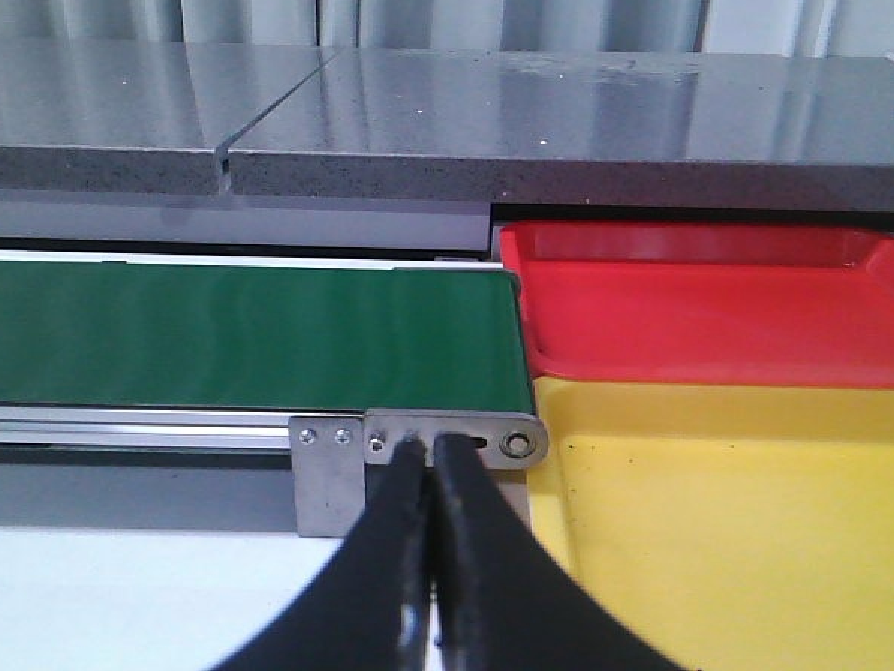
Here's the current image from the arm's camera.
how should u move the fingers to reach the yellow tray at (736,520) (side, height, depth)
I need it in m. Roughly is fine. Right 0.14 meters; down 0.16 meters; forward 0.20 meters
